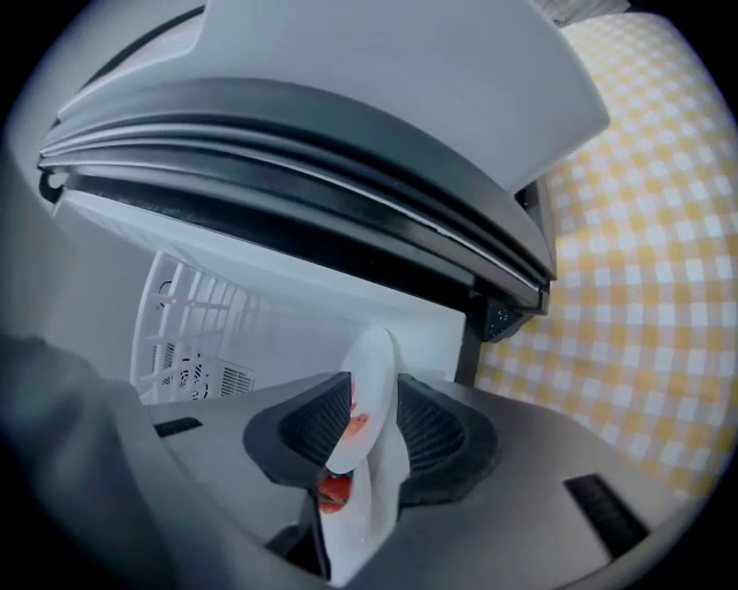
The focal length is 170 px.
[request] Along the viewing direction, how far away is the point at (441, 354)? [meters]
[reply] 0.107 meters
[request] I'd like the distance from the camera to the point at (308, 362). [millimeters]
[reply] 260 millimeters
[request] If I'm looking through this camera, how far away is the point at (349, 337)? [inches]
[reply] 11.1 inches
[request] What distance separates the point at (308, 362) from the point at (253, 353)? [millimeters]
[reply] 91 millimeters
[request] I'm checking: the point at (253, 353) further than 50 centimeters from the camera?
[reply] nope
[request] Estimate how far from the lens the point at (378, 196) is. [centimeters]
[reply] 4.9 centimeters
